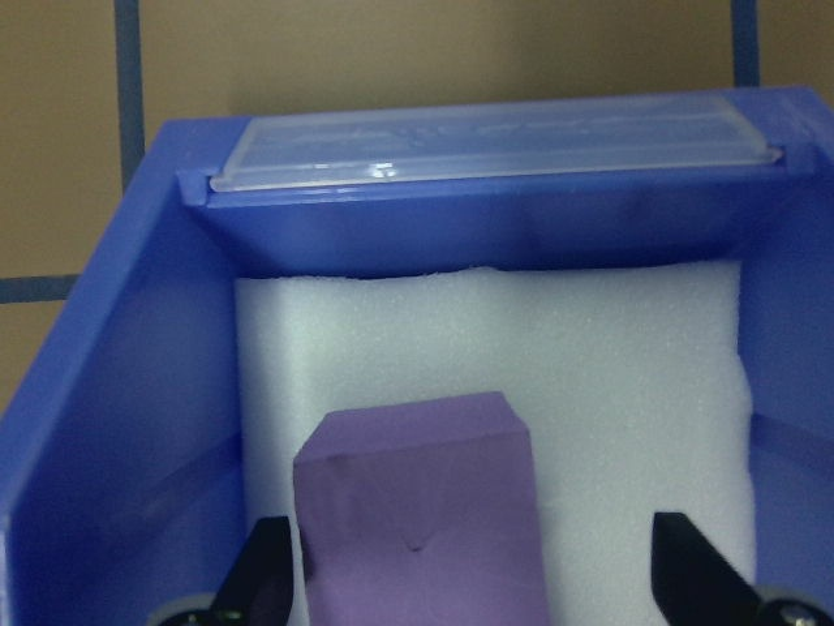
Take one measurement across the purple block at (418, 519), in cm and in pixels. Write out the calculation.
Real size ≈ 5.8 cm
Endpoints: (299, 533), (538, 507)
Size in the image = √((538 - 299)² + (533 - 507)²) = 240 px
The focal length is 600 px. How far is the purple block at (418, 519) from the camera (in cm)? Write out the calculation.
Distance from the camera = focal length · real size / size in the image = 600 · 5.8 / 240 = 14.5 cm
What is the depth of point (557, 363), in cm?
20.3
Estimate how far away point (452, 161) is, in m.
0.169
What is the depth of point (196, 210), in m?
0.171
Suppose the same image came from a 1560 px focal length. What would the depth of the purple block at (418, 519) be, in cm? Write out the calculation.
Distance from the camera = focal length · real size / size in the image = 1560 · 5.8 / 240 = 37.7 cm
